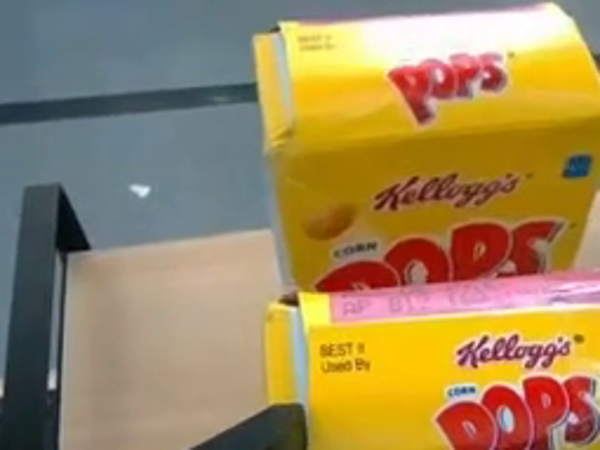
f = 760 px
**Looking at this photo, what's the depth of the point at (587, 203)?
Options: 357 mm | 41 mm | 173 mm | 84 mm**
173 mm

**Looking at this photo, what's the depth of the point at (410, 246)?
Options: 306 mm | 104 mm | 524 mm | 178 mm**
178 mm

**Looking at this photo, what's the depth of the point at (398, 38)?
Options: 282 mm | 162 mm**
162 mm

**Looking at this photo, what's the depth of the point at (92, 368)?
Options: 181 mm | 266 mm | 123 mm**
266 mm

**Looking at this photo, what's the depth of the point at (60, 135)?
Options: 1889 mm | 989 mm | 3608 mm**
1889 mm

